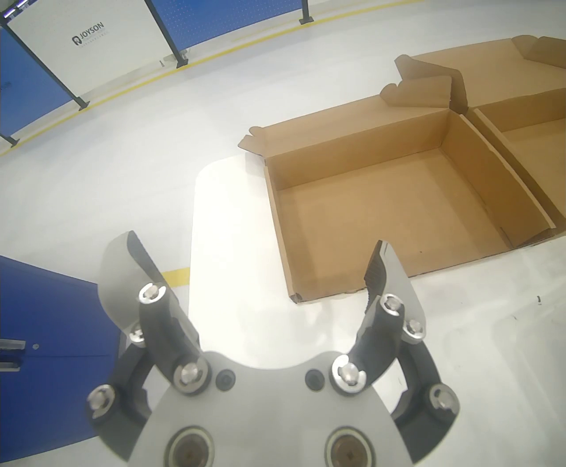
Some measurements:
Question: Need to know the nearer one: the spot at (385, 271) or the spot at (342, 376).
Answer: The spot at (342, 376)

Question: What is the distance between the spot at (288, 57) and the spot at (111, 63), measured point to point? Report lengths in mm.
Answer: 2072 millimeters

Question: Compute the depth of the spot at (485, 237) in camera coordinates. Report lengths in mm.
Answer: 279 millimeters

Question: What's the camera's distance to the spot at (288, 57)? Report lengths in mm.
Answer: 1941 millimeters

